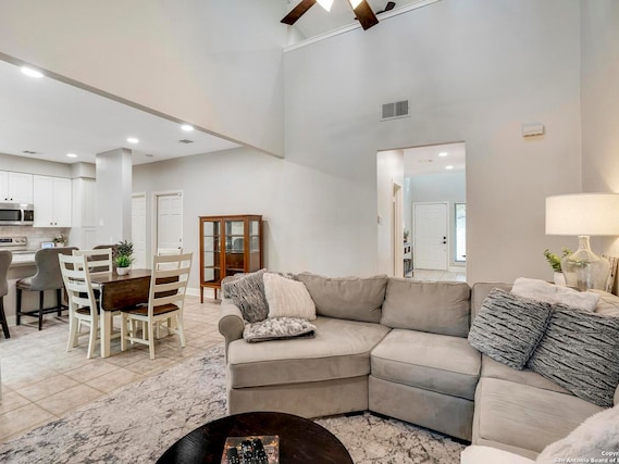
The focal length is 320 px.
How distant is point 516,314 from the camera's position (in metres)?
1.94

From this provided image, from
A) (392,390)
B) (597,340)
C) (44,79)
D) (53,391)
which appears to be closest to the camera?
(597,340)

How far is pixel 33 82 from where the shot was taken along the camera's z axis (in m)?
2.89

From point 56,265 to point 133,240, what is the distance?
3.05m

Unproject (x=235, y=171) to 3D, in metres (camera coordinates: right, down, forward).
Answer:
(-1.28, -1.05, 5.49)

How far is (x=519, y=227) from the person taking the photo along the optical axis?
354 cm

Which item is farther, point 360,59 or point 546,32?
point 360,59

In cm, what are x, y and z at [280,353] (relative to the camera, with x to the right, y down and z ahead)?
(-19, 77, 201)

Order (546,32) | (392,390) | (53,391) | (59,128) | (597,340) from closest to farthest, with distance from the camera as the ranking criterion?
(597,340), (392,390), (53,391), (546,32), (59,128)

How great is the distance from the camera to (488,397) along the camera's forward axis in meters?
1.55

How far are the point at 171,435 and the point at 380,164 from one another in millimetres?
3759

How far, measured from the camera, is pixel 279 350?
204 cm

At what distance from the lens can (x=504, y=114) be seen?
3583 mm

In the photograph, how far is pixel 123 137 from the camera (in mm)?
4626

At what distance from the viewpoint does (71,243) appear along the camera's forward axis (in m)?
6.53

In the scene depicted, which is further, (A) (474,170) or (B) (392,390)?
(A) (474,170)

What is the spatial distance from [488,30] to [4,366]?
19.4 feet

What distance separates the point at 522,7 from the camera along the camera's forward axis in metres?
3.46

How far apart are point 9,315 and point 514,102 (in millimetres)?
6498

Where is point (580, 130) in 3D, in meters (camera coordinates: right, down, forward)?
(2.69, -1.01, 3.28)

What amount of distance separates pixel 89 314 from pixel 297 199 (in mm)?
2965

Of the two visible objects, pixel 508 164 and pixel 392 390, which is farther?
pixel 508 164

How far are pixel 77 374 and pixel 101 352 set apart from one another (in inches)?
13.4
